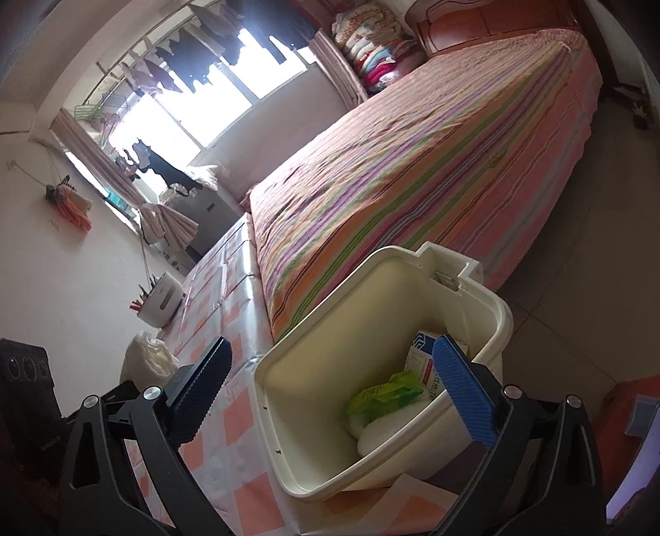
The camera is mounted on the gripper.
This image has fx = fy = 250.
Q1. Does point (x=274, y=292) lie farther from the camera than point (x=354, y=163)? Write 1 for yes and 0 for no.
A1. 0

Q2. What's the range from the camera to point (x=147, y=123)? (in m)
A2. 1.85 m

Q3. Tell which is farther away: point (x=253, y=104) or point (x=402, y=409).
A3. point (x=253, y=104)

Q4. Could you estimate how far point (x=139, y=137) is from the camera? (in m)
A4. 1.40 m

